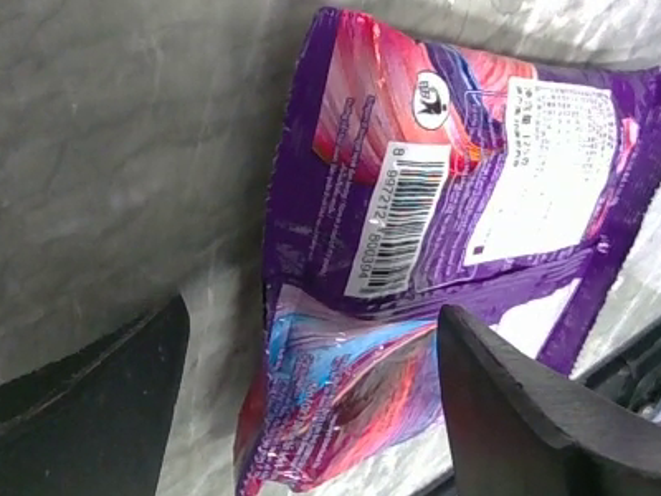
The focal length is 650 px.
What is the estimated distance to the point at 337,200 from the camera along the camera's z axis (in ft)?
0.431

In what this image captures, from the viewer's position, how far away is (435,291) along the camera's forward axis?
0.163 meters

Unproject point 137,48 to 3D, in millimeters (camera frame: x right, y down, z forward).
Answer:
(-34, -35, 113)

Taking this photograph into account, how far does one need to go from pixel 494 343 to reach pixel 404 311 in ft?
0.144

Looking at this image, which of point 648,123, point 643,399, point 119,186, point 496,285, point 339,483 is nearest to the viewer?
point 119,186

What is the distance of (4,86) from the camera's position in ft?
0.337

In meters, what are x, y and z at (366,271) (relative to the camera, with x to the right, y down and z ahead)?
(0.008, 0.005, 0.143)

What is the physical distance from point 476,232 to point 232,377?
77 mm

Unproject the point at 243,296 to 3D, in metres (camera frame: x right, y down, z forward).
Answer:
(-0.022, 0.012, 0.164)

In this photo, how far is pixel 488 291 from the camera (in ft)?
0.592

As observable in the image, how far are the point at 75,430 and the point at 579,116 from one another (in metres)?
0.146

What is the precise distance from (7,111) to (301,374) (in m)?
0.084

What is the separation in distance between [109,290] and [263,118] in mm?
49

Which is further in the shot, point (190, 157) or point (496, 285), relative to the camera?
point (496, 285)

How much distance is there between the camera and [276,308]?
0.471ft

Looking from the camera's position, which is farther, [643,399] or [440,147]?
[643,399]

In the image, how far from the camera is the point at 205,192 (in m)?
0.139

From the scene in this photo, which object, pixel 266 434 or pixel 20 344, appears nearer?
pixel 20 344

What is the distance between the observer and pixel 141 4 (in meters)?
0.109

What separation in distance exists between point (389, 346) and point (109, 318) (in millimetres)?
67

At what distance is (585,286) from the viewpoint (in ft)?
0.759

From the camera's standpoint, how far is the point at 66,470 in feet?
0.287

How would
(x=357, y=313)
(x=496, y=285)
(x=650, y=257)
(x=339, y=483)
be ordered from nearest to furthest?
(x=357, y=313)
(x=496, y=285)
(x=339, y=483)
(x=650, y=257)
